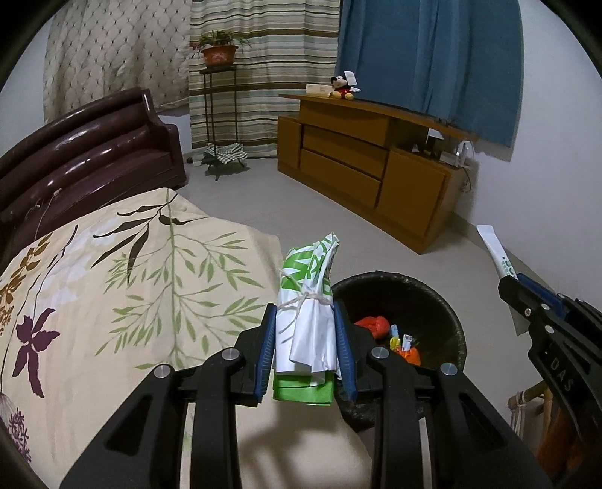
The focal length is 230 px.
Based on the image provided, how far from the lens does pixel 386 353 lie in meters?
0.08

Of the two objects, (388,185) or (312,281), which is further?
(388,185)

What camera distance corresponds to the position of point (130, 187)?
125.0 cm

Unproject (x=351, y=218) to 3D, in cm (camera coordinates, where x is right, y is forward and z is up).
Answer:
(28.8, 139.5, 21.1)

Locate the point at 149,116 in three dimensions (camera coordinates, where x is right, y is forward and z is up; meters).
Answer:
(-1.377, 1.430, 1.211)

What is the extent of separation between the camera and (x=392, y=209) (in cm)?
118.6

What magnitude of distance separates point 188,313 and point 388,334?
365 mm

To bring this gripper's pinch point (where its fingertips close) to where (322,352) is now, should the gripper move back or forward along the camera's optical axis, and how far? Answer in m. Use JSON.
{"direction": "back", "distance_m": 0.037}

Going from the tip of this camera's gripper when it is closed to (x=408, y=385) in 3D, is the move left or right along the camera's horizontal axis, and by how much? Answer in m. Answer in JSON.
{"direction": "right", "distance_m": 0.033}

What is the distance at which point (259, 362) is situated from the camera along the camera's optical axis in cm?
7.6

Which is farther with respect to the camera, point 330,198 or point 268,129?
point 268,129

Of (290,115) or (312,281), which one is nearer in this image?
(312,281)

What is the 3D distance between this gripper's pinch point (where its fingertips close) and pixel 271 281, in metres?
0.10

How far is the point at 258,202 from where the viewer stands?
1.51m

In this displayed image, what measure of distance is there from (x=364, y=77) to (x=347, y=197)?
1009 millimetres

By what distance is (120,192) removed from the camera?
1.19 m

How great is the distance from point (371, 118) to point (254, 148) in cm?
135.8

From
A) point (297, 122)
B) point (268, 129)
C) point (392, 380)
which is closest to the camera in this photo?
point (392, 380)

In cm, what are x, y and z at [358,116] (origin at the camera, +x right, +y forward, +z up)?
(28.3, 104.0, 71.9)

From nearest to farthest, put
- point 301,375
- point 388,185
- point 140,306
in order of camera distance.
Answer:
1. point 301,375
2. point 140,306
3. point 388,185

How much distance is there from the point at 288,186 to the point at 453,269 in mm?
1269

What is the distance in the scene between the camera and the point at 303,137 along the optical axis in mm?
1469

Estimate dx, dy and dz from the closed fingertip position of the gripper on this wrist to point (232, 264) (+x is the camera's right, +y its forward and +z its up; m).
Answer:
(-0.073, 0.096, 0.023)

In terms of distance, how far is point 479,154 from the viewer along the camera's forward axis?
1.05 m

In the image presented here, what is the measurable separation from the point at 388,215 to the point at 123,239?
1224mm

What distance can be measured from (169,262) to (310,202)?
1359 mm

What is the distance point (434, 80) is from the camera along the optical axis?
1018 mm
